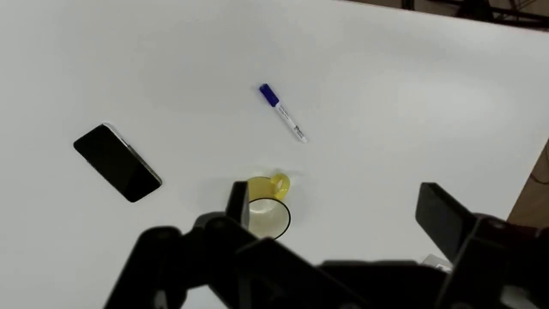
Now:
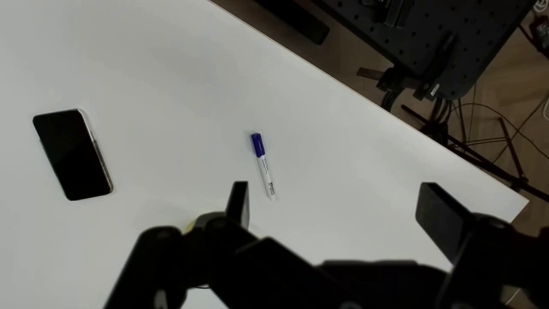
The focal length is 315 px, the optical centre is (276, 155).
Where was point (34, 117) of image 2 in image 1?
[74, 143]
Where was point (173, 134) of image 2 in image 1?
[189, 115]
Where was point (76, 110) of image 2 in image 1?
[102, 124]
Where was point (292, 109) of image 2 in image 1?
[288, 47]
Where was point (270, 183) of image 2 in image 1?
[295, 127]
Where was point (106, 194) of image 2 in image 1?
[157, 187]
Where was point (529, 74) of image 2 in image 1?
out of view
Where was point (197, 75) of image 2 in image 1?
[186, 51]
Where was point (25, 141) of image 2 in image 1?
[77, 166]
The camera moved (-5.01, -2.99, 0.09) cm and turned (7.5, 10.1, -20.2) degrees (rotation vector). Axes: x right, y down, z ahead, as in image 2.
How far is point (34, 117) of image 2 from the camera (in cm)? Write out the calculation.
Same point in image 1: (74, 143)
Lens distortion: small
Corrected for the turn = (74, 143) rotated by (-7.5, -10.1, 20.2) degrees = (1, 96)
Disparity in x = 1 - 34 = -33 px
Pixels from centre = 1 - 276 = -275 px
Depth = (focal length × move right - pixels from centre × move ahead) / disparity = (315 × (-5.01) - (-275) × 0.09) / (-33) = (-1578.15 - (-24.75)) / (-33) = -1553.4 / (-33) = 47.1 cm
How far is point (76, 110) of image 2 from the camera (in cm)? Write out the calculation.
Same point in image 1: (102, 124)
Lens distortion: small
Corrected for the turn = (102, 124) rotated by (-7.5, -10.1, 20.2) degrees = (43, 89)
Disparity in x = 43 - 76 = -33 px
Pixels from centre = 43 - 276 = -233 px
Depth = (focal length × move right - pixels from centre × move ahead) / disparity = (315 × (-5.01) - (-233) × 0.09) / (-33) = (-1578.15 - (-20.97)) / (-33) = -1557.18 / (-33) = 47.2 cm
